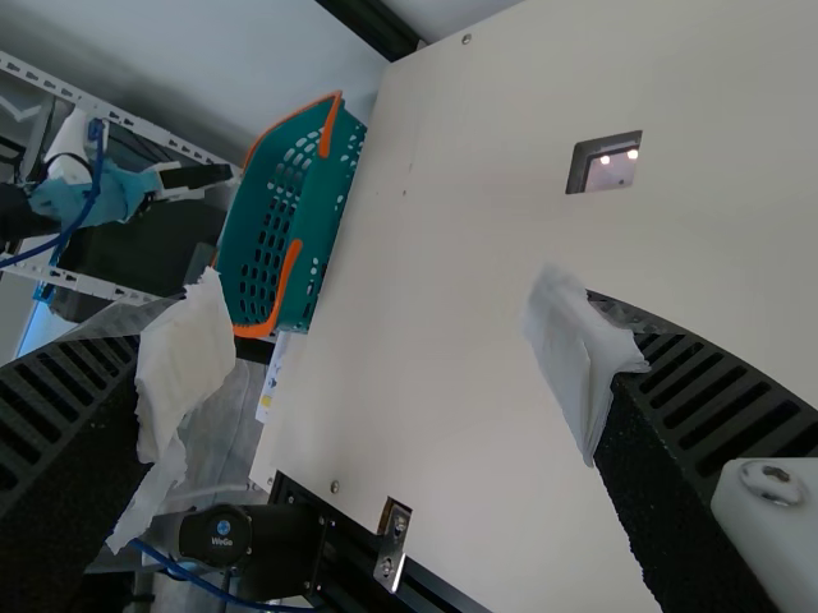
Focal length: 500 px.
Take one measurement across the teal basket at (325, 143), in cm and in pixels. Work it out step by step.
Actual span ≈ 38.5 cm
Edges: (249, 336), (319, 99)
Apparent span = √((319 - 249)² + (336 - 99)²) = 247 px
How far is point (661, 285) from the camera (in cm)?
36.4
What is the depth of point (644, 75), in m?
0.421
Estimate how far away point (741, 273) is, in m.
0.328
